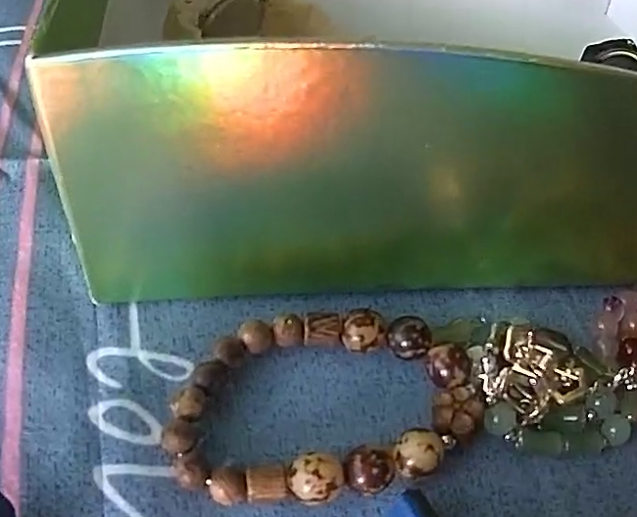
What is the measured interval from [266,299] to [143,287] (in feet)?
0.10

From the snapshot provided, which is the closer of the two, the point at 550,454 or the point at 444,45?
the point at 444,45

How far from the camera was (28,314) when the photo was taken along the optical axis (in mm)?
143

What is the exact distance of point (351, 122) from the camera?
0.11 m

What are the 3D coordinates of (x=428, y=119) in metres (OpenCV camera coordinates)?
(0.022, -0.027, 0.115)

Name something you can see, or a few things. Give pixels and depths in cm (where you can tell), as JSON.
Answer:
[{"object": "green box", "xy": [445, 178], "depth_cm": 12.8}, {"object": "brown wooden bead bracelet", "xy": [318, 408]}, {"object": "green-and-silver bracelet", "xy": [543, 394]}]

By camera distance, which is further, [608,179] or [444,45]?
[608,179]

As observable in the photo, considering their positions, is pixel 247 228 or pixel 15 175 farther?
pixel 15 175

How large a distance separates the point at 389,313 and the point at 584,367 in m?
0.05

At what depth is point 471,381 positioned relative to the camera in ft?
0.46

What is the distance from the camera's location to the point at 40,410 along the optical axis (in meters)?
0.13

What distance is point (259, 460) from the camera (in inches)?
4.99

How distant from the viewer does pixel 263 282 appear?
0.15 metres

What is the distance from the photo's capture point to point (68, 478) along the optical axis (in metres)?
0.12

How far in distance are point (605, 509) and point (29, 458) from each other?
0.454 ft

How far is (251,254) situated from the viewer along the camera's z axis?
0.14 m

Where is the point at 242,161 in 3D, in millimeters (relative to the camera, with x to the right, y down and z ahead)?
(-14, -19, 117)

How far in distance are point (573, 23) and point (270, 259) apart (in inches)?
10.34
